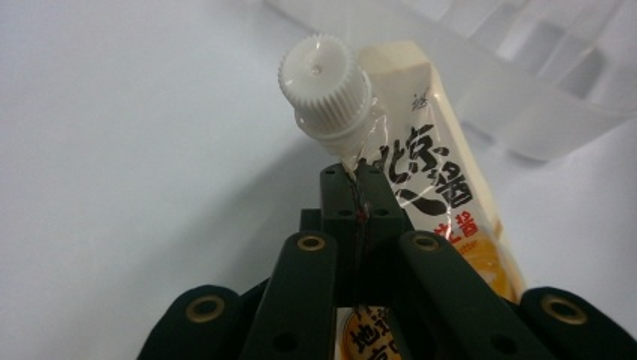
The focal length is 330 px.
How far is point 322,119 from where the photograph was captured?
8.7cm

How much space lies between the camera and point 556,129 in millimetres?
146

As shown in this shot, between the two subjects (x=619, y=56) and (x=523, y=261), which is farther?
(x=619, y=56)

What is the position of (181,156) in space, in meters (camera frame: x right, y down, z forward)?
(-0.070, -0.012, 0.166)

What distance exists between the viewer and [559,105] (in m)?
0.134

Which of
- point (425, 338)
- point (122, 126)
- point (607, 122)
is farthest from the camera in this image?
point (122, 126)

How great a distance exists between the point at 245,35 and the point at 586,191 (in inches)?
8.44

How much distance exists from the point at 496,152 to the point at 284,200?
0.117 metres

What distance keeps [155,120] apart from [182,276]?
0.286ft

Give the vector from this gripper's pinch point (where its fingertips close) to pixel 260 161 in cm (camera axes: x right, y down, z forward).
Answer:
(-3.9, -1.7, 5.3)

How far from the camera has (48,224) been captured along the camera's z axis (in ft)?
0.481

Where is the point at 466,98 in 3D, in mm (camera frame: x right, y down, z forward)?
(75, -41, 164)

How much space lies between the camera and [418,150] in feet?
0.347

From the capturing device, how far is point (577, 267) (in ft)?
0.490

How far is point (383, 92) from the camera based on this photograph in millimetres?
107

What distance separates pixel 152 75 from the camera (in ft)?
0.622

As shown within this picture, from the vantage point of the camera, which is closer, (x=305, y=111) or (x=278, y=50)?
(x=305, y=111)

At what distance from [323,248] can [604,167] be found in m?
0.187

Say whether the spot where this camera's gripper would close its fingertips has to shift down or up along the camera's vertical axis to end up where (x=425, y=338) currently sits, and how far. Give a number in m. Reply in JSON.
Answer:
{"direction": "down", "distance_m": 0.023}

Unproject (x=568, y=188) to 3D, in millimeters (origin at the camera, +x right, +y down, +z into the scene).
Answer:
(130, 4, 168)

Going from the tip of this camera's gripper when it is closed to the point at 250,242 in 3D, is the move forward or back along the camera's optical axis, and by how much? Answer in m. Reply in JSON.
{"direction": "forward", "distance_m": 0.034}

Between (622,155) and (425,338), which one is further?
(622,155)

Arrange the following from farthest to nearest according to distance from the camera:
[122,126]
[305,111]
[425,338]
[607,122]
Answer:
[122,126] → [607,122] → [305,111] → [425,338]

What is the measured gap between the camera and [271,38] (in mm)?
208

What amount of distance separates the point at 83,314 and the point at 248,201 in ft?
0.262

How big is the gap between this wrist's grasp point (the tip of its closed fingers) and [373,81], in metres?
0.041

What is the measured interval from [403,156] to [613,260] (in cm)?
12.8
